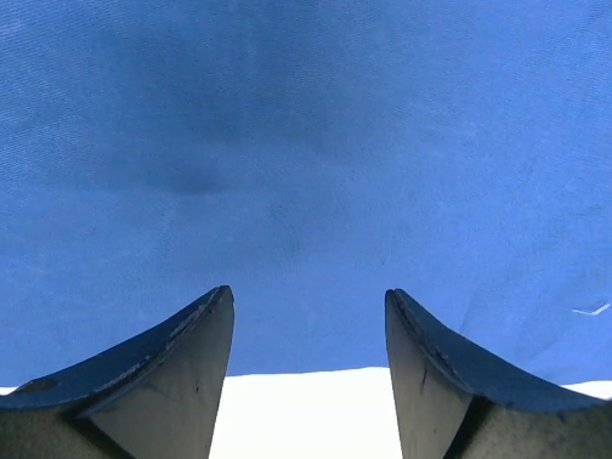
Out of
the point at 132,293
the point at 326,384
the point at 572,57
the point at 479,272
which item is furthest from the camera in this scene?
the point at 326,384

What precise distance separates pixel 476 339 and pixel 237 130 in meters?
0.172

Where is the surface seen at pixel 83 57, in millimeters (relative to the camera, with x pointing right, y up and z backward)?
(-63, 49, -139)

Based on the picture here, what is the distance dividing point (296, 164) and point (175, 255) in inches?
2.37

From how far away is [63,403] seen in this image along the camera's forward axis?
0.060 metres

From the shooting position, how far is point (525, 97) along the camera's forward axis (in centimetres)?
17.7

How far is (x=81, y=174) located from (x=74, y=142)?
0.012 meters

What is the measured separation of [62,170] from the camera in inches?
6.25

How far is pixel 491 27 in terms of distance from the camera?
0.159 metres

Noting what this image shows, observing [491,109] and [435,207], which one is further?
[435,207]

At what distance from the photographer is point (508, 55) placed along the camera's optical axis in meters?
0.166

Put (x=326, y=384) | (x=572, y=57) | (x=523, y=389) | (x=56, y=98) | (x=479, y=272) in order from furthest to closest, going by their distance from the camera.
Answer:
(x=326, y=384), (x=479, y=272), (x=572, y=57), (x=56, y=98), (x=523, y=389)

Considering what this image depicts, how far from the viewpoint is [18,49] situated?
0.135 meters

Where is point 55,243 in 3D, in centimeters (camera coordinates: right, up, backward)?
(-9.0, -0.5, -17.5)

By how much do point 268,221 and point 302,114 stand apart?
0.150 feet

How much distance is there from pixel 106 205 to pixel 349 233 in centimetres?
9.4

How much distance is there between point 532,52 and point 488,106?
23 mm

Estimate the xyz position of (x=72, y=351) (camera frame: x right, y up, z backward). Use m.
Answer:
(-0.101, -0.053, -0.208)

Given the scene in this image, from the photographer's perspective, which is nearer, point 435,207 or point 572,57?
point 572,57

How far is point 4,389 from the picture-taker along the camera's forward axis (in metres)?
0.214

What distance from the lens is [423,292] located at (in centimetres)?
23.3

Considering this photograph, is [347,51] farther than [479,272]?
No

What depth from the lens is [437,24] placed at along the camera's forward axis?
155mm
